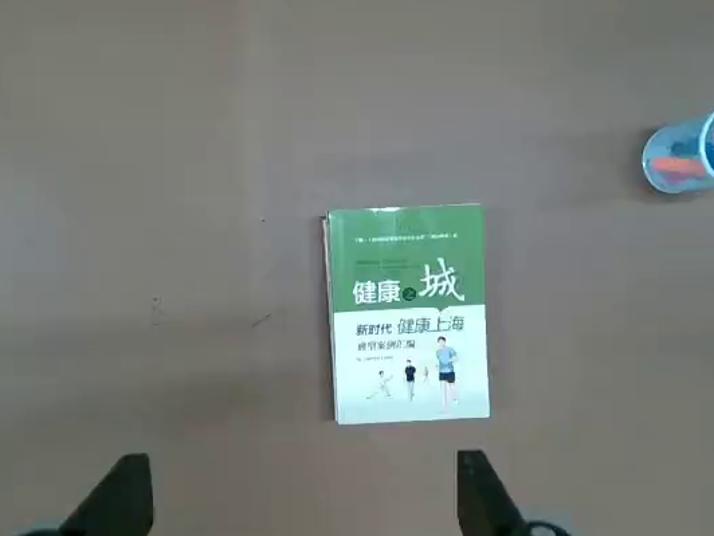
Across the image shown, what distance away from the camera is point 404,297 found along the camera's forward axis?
0.579m

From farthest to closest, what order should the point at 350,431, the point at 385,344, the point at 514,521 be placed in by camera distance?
the point at 350,431 → the point at 385,344 → the point at 514,521

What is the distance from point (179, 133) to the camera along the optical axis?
1.954 ft

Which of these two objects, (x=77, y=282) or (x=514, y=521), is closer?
(x=514, y=521)

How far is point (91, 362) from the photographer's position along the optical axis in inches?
23.28

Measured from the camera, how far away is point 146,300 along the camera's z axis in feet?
1.956

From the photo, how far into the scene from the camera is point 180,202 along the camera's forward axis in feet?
1.960

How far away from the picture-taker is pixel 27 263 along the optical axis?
1.907 ft

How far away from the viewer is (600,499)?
0.655 meters

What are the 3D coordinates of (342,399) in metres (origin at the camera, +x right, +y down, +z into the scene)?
(-0.016, 0.146, 0.577)

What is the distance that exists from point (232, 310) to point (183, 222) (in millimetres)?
118

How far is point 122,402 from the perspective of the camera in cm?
59.6

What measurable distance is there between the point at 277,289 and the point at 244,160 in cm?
15.5

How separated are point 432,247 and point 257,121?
0.251 metres

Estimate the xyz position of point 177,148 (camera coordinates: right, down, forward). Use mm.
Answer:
(-208, -139, 596)

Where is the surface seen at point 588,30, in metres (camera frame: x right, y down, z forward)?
(0.281, -0.289, 0.641)

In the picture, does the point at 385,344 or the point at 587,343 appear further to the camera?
the point at 587,343

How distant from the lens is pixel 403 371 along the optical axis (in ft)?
1.905

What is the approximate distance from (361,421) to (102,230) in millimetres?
369

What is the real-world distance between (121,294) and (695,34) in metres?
0.763

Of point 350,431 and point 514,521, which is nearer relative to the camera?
point 514,521

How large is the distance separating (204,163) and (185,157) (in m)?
0.022

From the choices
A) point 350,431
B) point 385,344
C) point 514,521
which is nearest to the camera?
point 514,521
